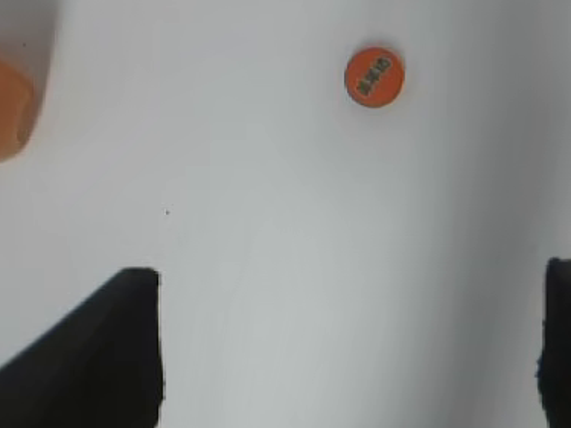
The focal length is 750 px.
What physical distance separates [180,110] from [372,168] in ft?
0.33

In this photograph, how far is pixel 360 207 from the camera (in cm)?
37.2

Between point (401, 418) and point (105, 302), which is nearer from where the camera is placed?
point (105, 302)

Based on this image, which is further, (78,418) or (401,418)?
(401,418)

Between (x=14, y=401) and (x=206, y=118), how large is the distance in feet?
0.98

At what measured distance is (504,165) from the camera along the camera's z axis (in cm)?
36.2

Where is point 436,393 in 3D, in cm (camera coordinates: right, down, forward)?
(7.6, 9.1, 37.8)

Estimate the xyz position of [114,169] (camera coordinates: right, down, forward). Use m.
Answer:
(-0.085, -0.022, 0.385)

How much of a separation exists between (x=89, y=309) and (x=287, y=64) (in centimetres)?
27.9

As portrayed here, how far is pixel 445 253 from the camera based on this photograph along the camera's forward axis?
0.37 m

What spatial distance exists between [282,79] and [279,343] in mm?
132

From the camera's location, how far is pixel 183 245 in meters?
0.39

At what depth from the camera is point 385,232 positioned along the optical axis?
0.37 metres

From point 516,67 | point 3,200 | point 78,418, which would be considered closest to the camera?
point 78,418

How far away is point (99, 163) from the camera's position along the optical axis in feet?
1.26

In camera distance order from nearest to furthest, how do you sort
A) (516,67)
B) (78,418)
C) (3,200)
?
(78,418)
(516,67)
(3,200)

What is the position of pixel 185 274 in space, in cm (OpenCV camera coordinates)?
(-5.0, 3.0, 38.6)

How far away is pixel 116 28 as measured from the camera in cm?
37.7

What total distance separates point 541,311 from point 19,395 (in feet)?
1.06

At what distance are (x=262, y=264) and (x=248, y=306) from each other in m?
0.02

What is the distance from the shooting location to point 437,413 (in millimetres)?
379

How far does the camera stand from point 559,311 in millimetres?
109

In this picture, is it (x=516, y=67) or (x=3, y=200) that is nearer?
(x=516, y=67)
